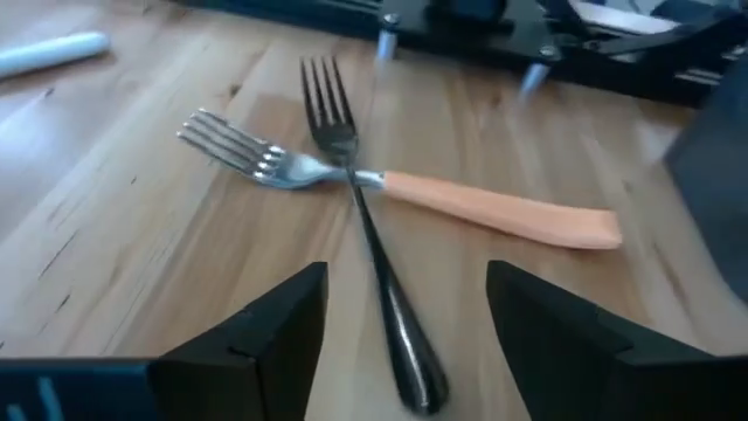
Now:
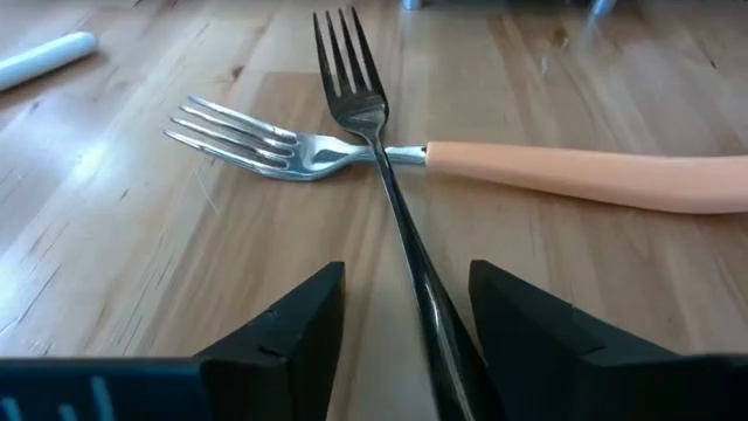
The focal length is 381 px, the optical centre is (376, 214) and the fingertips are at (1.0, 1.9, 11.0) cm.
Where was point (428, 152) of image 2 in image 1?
[385, 179]
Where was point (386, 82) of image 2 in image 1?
[358, 118]
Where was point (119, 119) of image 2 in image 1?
[129, 115]
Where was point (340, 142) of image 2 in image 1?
[318, 161]
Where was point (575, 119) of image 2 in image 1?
[498, 166]
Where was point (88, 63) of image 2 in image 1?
[98, 60]
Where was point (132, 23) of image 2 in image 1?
[141, 29]
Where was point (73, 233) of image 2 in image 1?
[88, 206]
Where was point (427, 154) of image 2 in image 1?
[384, 180]
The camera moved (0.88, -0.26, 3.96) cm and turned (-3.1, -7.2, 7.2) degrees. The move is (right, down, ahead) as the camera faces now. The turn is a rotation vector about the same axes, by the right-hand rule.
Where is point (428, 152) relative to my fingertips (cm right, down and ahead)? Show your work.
In image 1: (385, 179)
Lens distortion: small
Corrected for the turn = (385, 179) rotated by (3.1, 7.2, -7.2) degrees = (428, 154)
Shift in y = 154 - 152 = 2 px, too small to triangulate
Depth by eye ~ 11.9 cm
Right of the camera = (x - centre x) * depth / focal length = (428 - 376) * 11.9 / 381 = 1.6 cm
Down from the camera = (y - centre y) * depth / focal length = (152 - 214) * 11.9 / 381 = -1.9 cm
Offset = (right, down, depth) - fingertips = (1.6, -1.9, 11.9) - (1.0, 1.9, 11.0) = (0.6, -3.8, 0.9) cm
If I closed now, would that point be between the fingertips? no
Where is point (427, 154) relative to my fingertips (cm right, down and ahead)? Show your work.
In image 1: (384, 180)
Lens distortion: small
Corrected for the turn = (384, 180) rotated by (3.1, 7.2, -7.2) degrees = (427, 155)
Shift in y = 155 - 154 = 1 px, too small to triangulate
Depth by eye ~ 11.9 cm
Right of the camera = (x - centre x) * depth / focal length = (427 - 376) * 11.9 / 381 = 1.6 cm
Down from the camera = (y - centre y) * depth / focal length = (154 - 214) * 11.9 / 381 = -1.9 cm
Offset = (right, down, depth) - fingertips = (1.6, -1.9, 11.9) - (1.0, 1.9, 11.0) = (0.6, -3.8, 0.9) cm
If I closed now, would that point be between the fingertips? no
